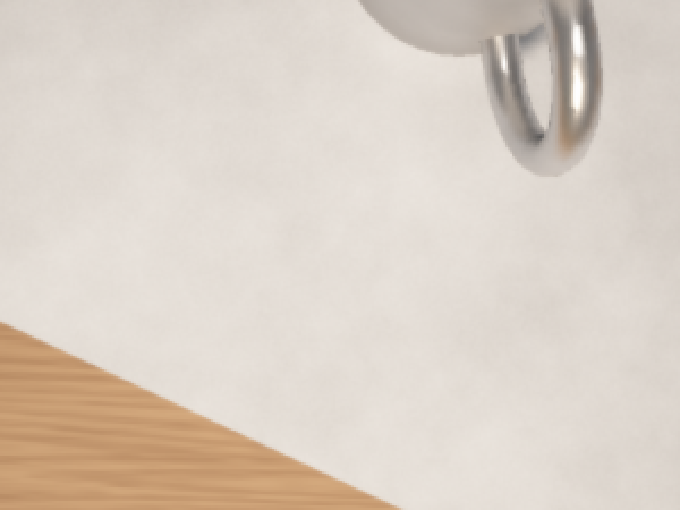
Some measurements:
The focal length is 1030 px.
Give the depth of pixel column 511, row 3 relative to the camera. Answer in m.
0.221 m
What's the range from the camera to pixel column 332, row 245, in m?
0.291 m
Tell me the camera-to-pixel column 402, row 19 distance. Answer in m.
0.267 m
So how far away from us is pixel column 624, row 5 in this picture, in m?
0.294 m
